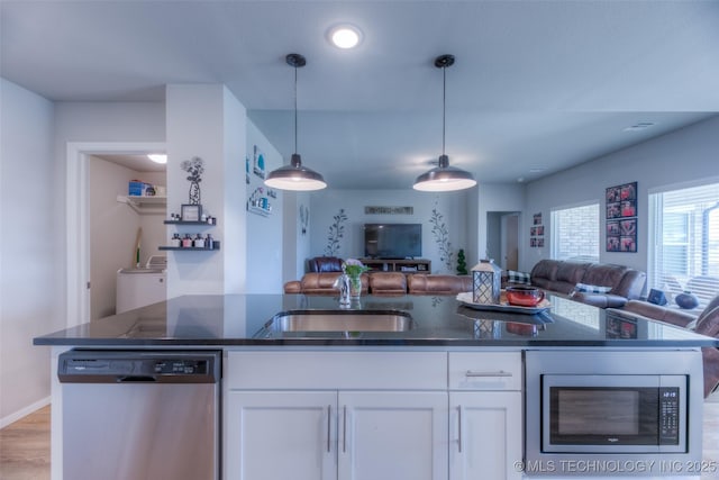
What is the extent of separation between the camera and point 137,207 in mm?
4312

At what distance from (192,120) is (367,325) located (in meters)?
1.93

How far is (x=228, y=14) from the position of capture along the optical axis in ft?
5.03

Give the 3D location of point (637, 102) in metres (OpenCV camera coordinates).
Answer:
(2.20, -1.08, 2.43)

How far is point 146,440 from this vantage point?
110cm

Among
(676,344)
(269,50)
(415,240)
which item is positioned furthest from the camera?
(415,240)

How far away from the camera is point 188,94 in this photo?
2244 millimetres

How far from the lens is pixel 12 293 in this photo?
7.23ft

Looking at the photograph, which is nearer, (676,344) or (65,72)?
(676,344)

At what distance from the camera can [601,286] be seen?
4.13 m

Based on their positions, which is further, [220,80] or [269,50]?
[220,80]

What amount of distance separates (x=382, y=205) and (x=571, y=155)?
3954 millimetres

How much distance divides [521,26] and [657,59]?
3.31 ft

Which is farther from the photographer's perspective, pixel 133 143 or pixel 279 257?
pixel 279 257

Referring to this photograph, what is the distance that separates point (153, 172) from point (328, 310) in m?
4.16

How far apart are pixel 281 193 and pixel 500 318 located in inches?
150

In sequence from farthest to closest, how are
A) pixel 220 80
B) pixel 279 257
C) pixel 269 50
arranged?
pixel 279 257
pixel 220 80
pixel 269 50

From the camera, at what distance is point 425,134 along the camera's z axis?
3695 mm

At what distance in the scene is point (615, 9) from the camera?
149 cm

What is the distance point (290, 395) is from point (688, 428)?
1.43 meters

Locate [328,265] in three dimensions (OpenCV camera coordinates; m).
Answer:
(-0.68, 0.57, 6.72)

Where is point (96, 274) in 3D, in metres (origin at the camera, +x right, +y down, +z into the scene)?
(-3.21, 0.42, 3.74)

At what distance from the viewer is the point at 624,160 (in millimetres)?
4219
